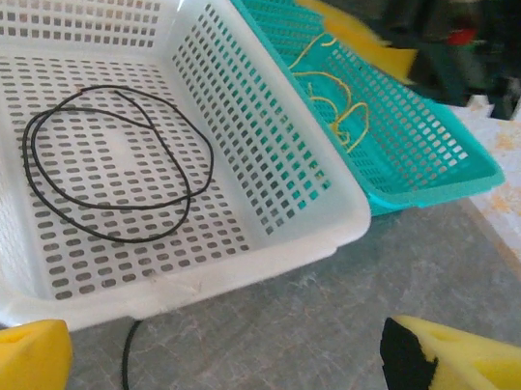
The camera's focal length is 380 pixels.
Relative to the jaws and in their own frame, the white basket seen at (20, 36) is 20.0 centimeters to the left, 5.3 centimeters up and 32.9 centimeters forward.
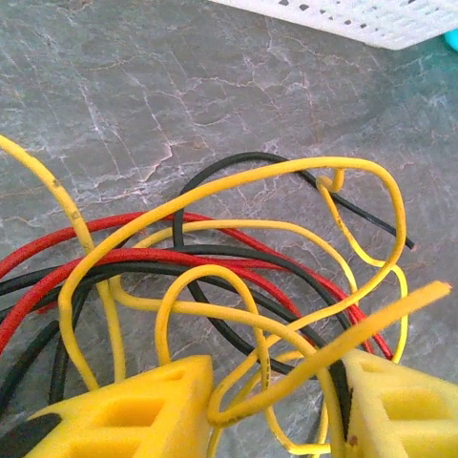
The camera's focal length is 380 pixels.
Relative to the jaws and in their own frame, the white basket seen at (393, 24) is 6.2 centimeters to the right, 8.4 centimeters up and 15.9 centimeters forward.
